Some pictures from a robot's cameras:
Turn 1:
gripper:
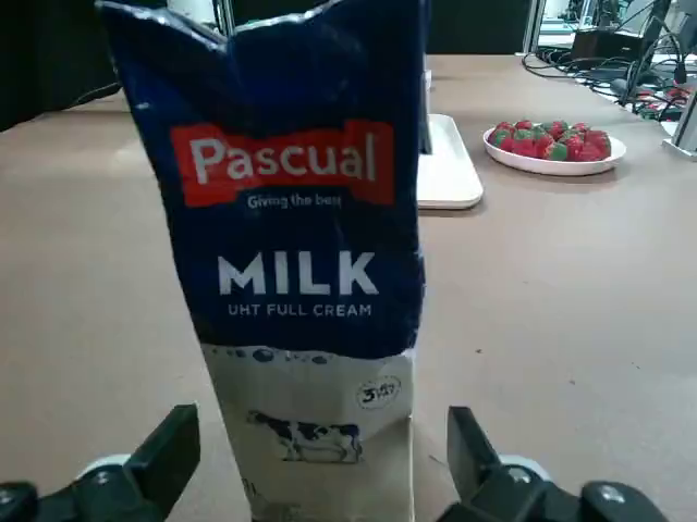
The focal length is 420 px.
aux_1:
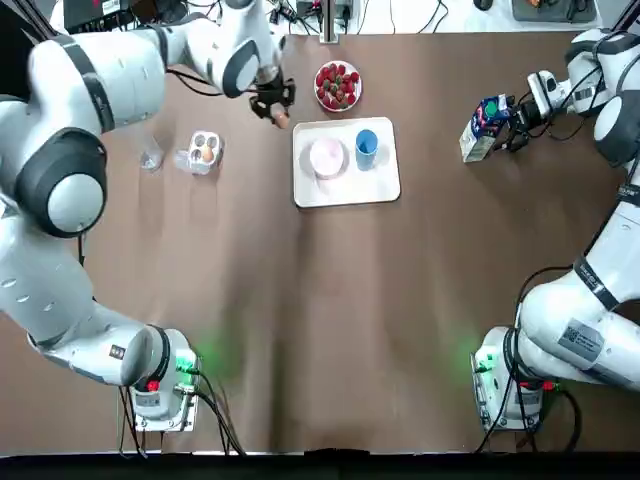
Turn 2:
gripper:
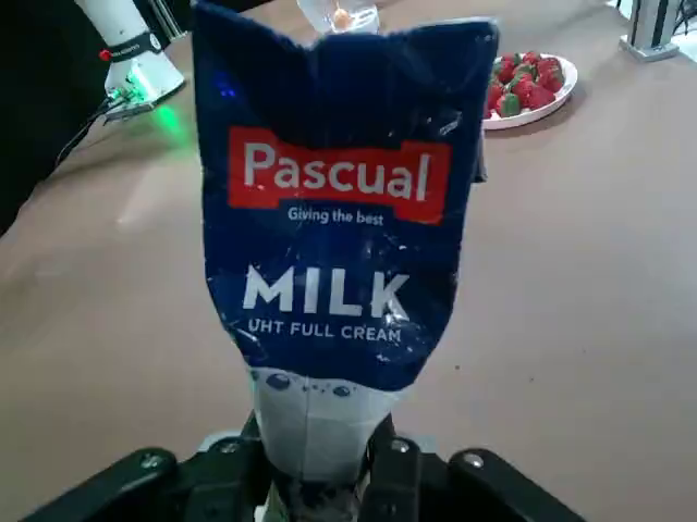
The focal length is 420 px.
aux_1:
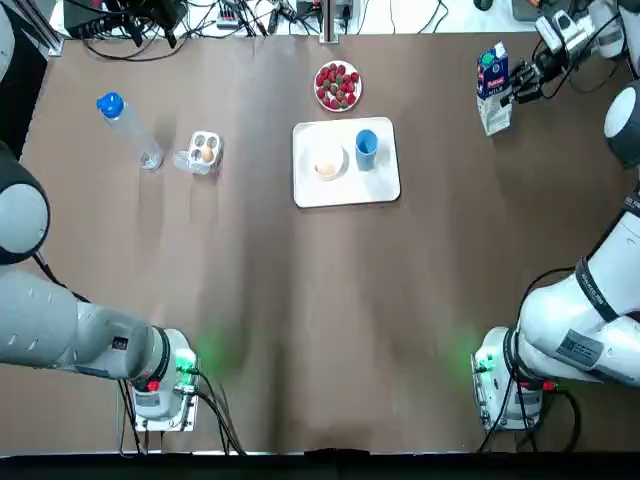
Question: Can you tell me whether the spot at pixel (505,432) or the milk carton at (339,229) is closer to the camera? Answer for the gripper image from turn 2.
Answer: The milk carton at (339,229)

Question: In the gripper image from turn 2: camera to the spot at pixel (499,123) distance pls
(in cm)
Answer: 53.8 cm

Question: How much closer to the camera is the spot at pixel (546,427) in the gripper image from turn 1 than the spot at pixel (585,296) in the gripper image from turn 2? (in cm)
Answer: 12.7 cm

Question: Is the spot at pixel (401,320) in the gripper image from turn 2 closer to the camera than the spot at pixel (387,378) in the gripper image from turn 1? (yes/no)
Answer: Yes

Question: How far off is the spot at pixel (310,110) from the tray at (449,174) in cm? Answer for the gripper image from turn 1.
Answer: 46.3 cm

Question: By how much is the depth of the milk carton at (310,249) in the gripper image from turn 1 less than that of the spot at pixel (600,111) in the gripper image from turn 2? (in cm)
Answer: 40.8 cm

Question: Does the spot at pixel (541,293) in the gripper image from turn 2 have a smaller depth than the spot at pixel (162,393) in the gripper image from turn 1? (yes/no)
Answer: No

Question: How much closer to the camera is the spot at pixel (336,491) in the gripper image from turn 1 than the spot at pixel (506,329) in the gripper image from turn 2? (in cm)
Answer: 20.7 cm

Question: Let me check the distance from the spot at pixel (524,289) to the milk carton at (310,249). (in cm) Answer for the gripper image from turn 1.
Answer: 26.8 cm

